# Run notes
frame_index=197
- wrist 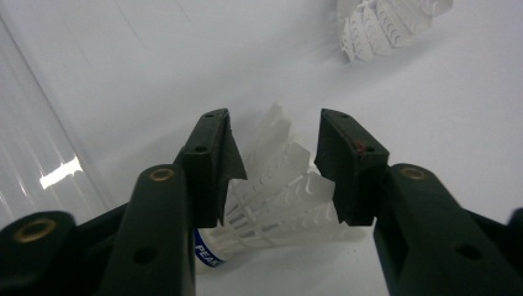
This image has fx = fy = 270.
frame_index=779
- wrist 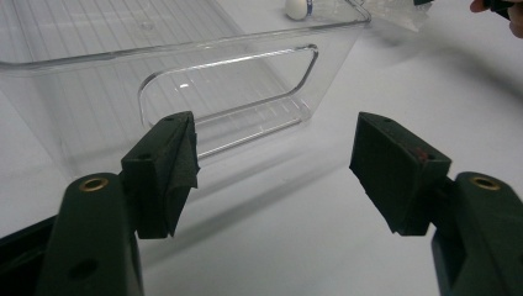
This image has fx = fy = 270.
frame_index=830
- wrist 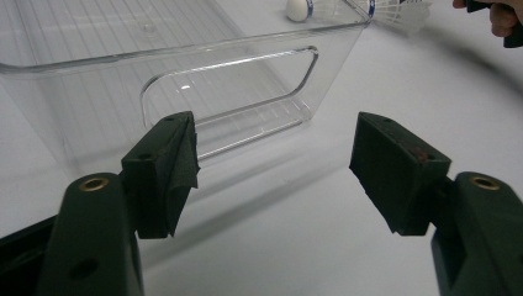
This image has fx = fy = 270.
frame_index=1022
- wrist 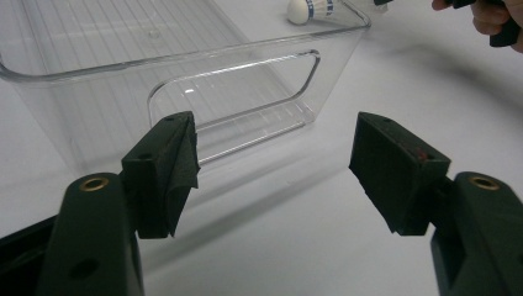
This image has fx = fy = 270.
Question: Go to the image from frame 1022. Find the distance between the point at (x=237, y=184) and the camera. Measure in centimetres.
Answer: 15.8 centimeters

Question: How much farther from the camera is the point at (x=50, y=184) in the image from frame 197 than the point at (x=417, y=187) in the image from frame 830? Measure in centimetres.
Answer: 6.0 centimeters

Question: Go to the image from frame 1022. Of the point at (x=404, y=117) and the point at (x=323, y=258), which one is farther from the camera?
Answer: the point at (x=404, y=117)

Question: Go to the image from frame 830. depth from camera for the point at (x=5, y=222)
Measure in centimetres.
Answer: 11.6 centimeters

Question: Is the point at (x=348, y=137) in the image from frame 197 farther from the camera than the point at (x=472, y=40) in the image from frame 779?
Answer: no

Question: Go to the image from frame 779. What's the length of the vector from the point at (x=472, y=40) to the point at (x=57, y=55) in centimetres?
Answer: 49.2 centimeters

